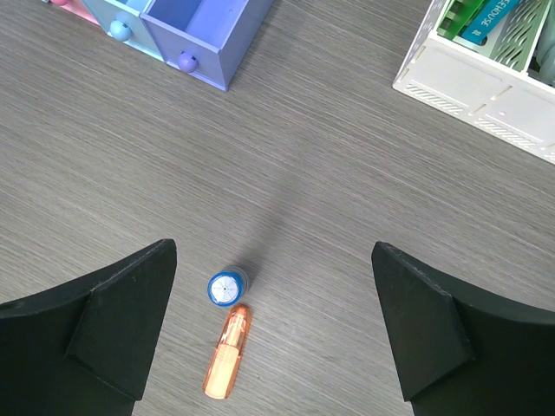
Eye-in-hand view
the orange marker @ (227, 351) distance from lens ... 31.3 cm
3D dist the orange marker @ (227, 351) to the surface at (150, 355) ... 20.8 cm
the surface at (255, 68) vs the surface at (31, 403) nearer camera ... the surface at (31, 403)
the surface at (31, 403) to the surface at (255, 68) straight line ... 35.0 cm
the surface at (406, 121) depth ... 35.8 cm
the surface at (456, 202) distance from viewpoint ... 34.8 cm
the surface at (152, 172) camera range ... 34.7 cm
